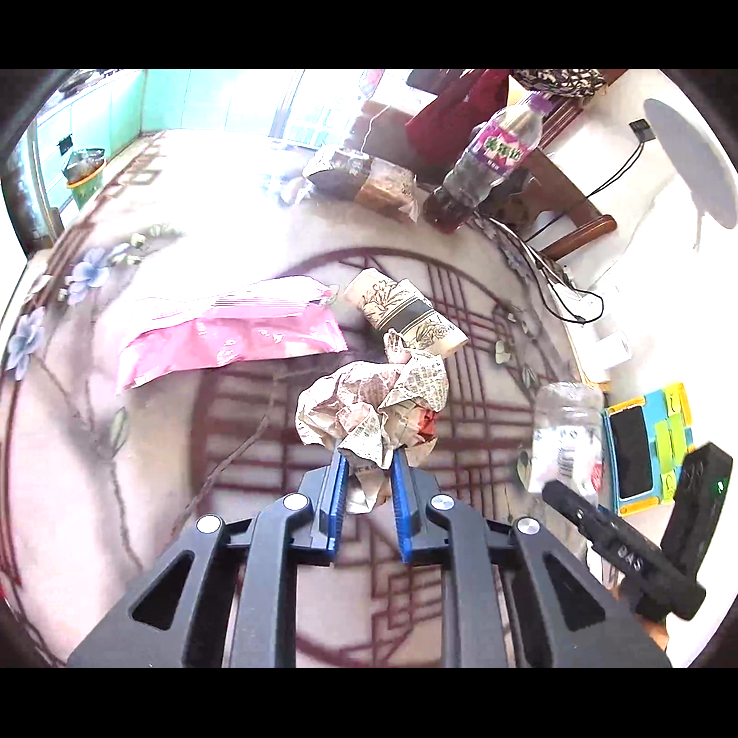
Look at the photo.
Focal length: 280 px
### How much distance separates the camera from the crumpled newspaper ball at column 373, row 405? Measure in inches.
4.7 inches

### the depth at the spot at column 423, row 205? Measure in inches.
13.6 inches

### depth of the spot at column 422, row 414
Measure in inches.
4.5 inches

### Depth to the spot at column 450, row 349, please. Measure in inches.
7.5 inches

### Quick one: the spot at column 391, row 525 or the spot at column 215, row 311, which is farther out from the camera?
the spot at column 391, row 525

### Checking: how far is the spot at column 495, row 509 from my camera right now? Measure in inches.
8.7 inches

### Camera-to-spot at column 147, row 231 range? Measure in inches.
7.0 inches

